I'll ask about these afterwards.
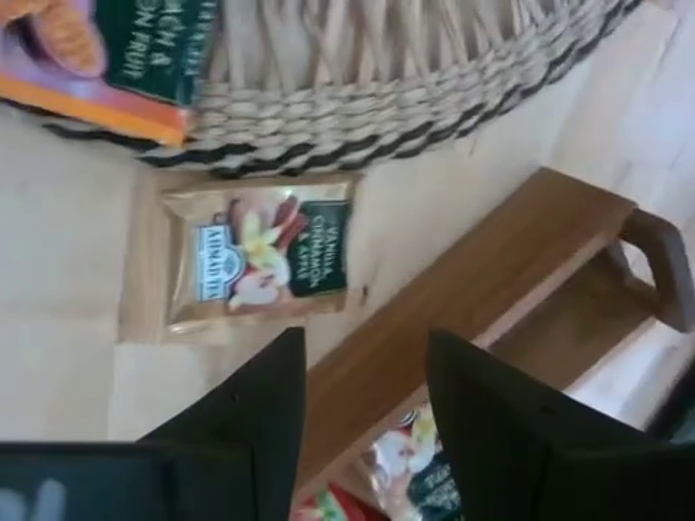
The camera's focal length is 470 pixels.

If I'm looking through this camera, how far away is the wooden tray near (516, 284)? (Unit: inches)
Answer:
7.4 inches.
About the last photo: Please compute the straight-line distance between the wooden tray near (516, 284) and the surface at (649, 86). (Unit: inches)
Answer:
4.8 inches.
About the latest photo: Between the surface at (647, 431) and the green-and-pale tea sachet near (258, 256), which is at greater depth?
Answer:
The surface at (647, 431).
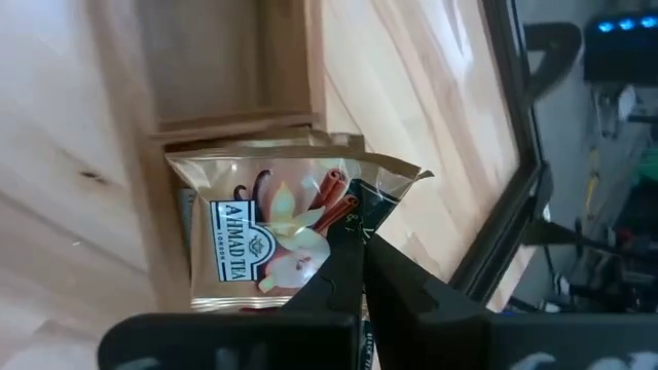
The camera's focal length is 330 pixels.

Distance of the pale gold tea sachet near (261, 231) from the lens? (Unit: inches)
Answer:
4.2 inches.
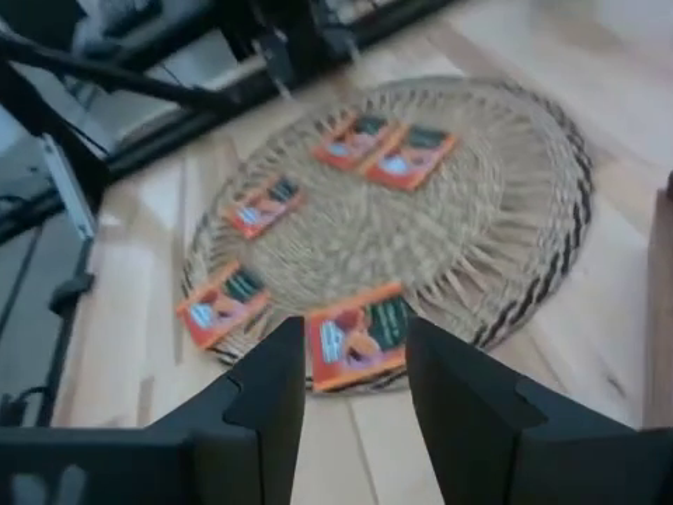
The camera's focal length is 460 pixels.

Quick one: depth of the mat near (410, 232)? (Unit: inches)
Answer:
14.7 inches.
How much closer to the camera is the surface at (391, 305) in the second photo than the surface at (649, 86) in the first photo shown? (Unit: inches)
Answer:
6.0 inches.
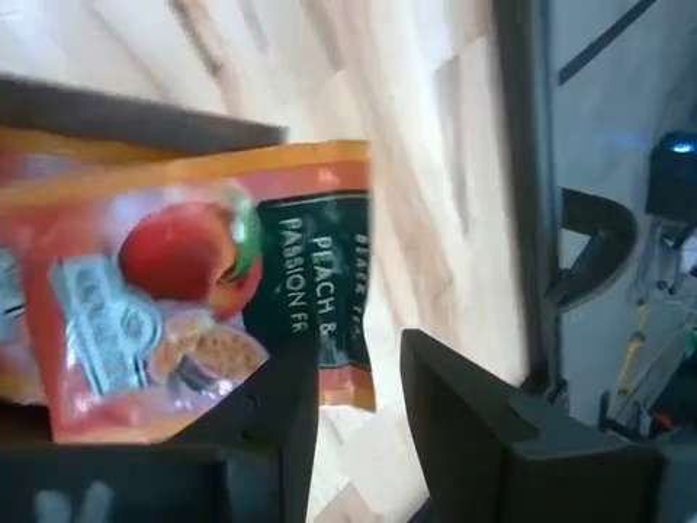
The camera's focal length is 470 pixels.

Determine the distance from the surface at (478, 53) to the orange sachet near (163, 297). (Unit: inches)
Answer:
8.1 inches.
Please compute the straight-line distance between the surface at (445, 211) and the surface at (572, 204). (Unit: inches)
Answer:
6.7 inches.
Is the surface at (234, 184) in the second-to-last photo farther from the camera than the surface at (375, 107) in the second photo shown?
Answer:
Yes.
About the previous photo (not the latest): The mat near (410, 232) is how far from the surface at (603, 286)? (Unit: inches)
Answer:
5.5 inches.
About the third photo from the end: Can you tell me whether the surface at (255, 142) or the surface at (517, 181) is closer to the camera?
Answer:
The surface at (255, 142).
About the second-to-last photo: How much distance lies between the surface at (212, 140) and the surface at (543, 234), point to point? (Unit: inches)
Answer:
18.2 inches.
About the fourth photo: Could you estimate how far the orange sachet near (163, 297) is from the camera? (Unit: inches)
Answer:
3.7 inches.
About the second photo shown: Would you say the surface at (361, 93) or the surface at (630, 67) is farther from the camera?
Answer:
The surface at (630, 67).
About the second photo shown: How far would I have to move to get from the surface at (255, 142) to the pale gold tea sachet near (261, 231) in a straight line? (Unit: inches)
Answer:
1.4 inches.
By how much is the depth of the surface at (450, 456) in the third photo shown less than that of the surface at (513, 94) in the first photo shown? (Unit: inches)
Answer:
4.3 inches.
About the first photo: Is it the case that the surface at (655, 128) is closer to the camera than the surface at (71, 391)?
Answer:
No.
